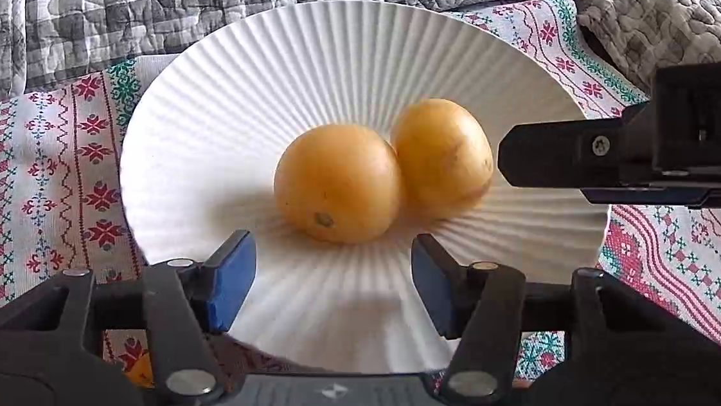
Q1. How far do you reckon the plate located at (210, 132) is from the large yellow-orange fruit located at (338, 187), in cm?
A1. 8.0 centimetres

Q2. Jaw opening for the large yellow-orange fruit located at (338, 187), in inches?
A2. Roughly 1.9 inches.

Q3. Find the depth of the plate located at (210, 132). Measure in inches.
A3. It's about 8.6 inches away.

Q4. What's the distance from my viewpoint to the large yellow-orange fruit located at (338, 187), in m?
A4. I'd say 0.166 metres.

